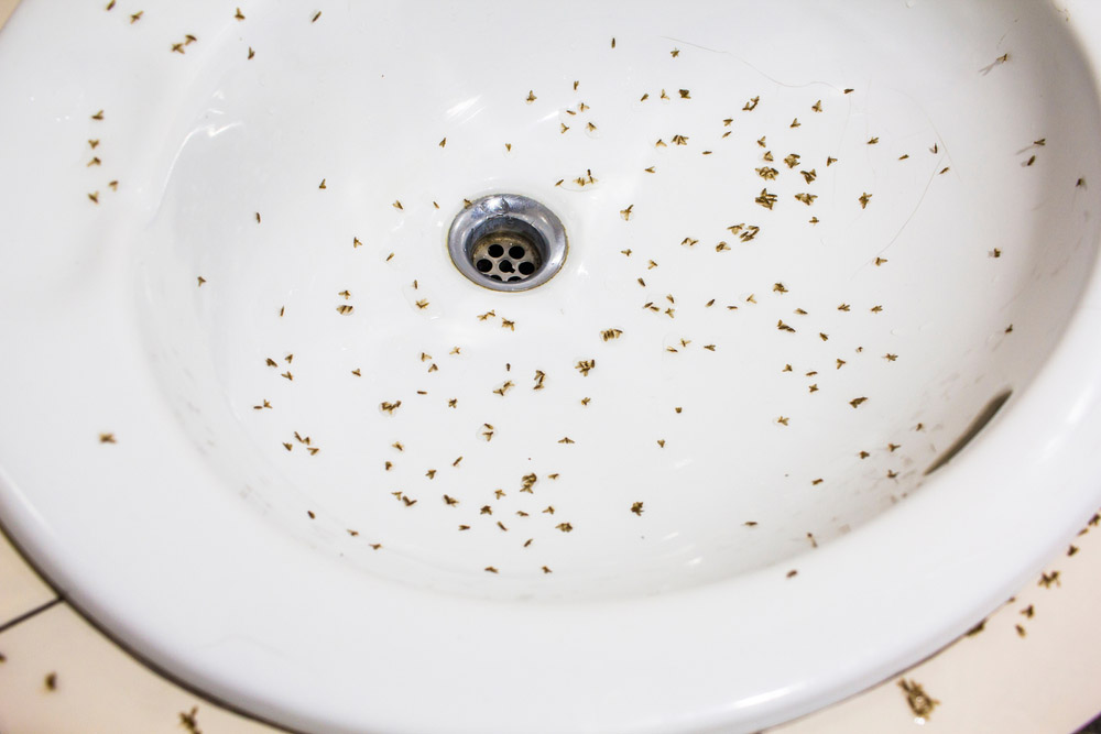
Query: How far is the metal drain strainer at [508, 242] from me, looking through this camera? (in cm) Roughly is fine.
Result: Somewhere near 67 centimeters.
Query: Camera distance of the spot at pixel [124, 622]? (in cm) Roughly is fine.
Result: The depth is 45 centimeters.
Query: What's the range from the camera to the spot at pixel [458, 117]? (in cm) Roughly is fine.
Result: 66 centimeters, roughly.
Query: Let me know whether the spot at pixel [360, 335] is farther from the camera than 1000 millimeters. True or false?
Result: False.
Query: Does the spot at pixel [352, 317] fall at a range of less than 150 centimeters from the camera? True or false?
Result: True.
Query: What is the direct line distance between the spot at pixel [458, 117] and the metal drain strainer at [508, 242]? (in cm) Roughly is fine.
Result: roughly 7 centimeters
